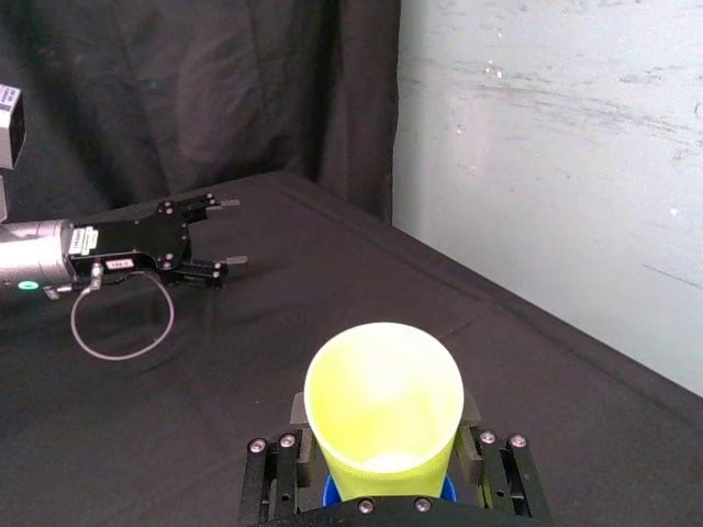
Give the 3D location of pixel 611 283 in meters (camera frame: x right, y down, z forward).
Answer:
(0.397, 0.021, 0.668)

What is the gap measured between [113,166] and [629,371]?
81.4cm

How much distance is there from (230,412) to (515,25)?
683 millimetres

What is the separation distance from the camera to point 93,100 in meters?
0.69

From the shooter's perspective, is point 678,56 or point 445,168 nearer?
point 678,56

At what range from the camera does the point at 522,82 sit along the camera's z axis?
0.69 metres

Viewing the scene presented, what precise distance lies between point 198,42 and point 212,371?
0.57 meters

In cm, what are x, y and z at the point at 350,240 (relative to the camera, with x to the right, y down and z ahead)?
(-0.7, -4.2, 62.4)

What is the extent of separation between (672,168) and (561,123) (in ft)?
0.56

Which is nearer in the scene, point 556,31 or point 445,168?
point 556,31

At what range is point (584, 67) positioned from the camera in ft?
1.97

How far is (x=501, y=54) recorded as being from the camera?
0.70 m

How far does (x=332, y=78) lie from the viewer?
0.83 meters

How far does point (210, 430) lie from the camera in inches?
13.99

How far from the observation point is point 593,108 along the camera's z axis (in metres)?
0.61

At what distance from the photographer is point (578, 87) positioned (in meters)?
0.61

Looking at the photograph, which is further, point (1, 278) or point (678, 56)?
point (678, 56)

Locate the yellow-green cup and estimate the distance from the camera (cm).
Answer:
(383,405), 18.3 cm
